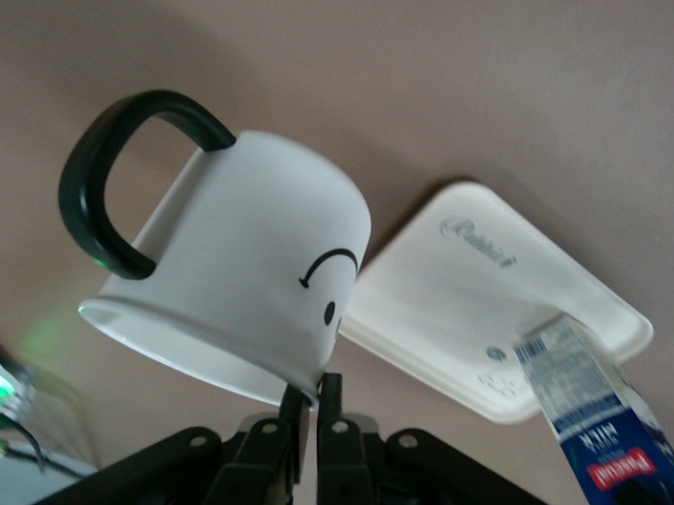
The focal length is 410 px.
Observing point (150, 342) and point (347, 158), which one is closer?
point (150, 342)

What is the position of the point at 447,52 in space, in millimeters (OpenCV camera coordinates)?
(82, -158, 313)

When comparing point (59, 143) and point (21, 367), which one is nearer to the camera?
point (59, 143)

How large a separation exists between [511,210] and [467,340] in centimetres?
16.7

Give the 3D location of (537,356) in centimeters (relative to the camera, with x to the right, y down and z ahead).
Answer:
(20.7, 10.4, 42.6)

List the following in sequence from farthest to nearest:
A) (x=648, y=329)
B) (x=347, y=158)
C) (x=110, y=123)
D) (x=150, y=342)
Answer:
(x=648, y=329), (x=347, y=158), (x=150, y=342), (x=110, y=123)

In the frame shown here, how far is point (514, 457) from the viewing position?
1.934 ft

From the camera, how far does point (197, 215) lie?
0.131 metres

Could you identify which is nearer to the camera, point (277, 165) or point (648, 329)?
point (277, 165)

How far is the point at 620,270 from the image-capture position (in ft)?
1.349

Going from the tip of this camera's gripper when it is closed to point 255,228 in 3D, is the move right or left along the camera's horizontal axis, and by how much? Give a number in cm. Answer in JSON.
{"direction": "left", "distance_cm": 1.8}

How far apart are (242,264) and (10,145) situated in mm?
380

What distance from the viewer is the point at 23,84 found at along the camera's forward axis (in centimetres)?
34.2

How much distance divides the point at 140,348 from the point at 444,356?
382 mm

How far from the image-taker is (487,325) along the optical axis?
0.455 m

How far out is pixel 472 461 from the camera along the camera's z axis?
0.101 m

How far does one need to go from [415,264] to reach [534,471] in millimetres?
427

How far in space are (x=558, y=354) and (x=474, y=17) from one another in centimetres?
32.0

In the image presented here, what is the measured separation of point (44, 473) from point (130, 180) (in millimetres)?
590

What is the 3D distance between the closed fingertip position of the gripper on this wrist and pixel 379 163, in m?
0.251

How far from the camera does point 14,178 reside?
1.274 feet

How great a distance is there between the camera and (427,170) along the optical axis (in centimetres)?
36.5

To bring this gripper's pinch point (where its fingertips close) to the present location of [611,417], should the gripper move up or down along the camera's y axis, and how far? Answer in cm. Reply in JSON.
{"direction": "down", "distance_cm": 7.2}

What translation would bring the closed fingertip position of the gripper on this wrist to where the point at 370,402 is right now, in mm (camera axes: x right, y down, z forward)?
(50, 130, 374)

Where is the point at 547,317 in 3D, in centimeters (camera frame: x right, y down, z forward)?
(22.6, 6.6, 44.4)

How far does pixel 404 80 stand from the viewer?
12.83 inches

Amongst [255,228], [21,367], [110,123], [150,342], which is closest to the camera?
[110,123]
